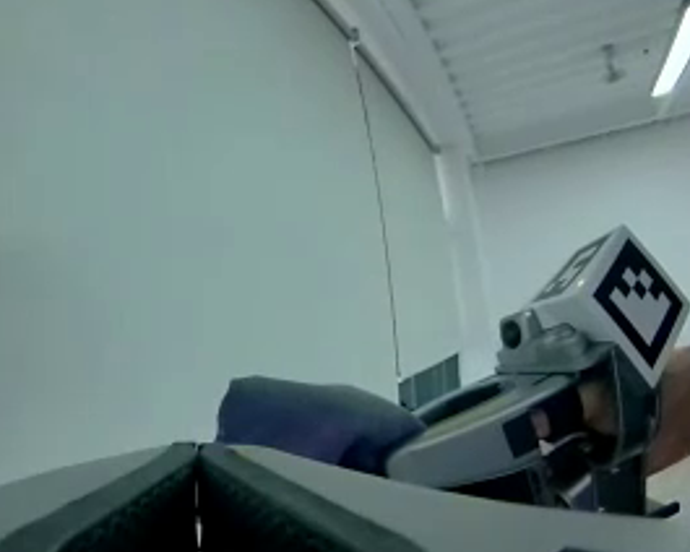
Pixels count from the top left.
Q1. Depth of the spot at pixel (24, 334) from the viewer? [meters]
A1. About 0.385 meters.

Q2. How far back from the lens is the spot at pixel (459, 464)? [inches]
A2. 7.7 inches from the camera.

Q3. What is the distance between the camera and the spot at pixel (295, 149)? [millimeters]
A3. Close to 1162 millimeters.

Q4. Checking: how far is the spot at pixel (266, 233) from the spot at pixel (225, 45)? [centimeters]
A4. approx 52.4 centimeters

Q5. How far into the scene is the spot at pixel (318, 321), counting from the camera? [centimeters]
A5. About 111.5 centimeters.

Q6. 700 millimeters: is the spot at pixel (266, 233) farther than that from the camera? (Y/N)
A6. Y.

